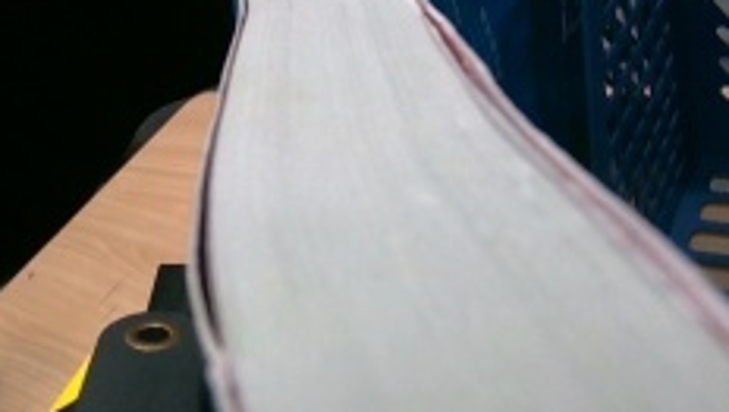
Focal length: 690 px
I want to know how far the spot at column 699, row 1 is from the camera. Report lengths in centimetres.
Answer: 37
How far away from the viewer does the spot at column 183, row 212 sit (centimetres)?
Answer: 62
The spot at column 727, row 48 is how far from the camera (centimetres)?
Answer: 38
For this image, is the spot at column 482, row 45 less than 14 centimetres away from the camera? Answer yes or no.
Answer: no
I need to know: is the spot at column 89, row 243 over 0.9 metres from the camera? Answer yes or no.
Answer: no
